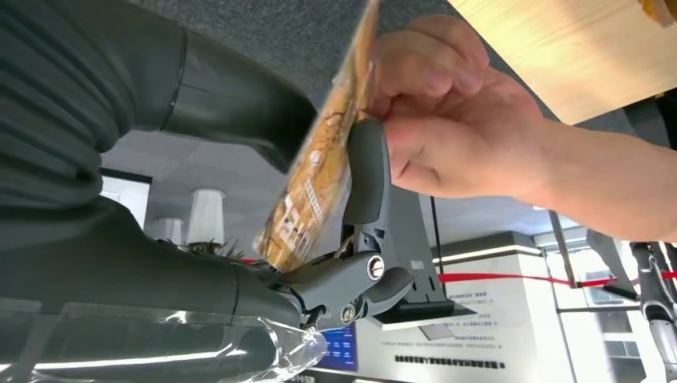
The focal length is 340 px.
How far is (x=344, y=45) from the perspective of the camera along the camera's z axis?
54.17 inches

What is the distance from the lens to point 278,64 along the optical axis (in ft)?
4.806

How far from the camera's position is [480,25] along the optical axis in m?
0.345

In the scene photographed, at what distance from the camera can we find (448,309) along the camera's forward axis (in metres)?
1.199

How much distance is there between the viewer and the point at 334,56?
1437 mm

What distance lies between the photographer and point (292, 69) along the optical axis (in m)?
1.504

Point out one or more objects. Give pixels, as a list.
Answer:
- ID card (319, 159)
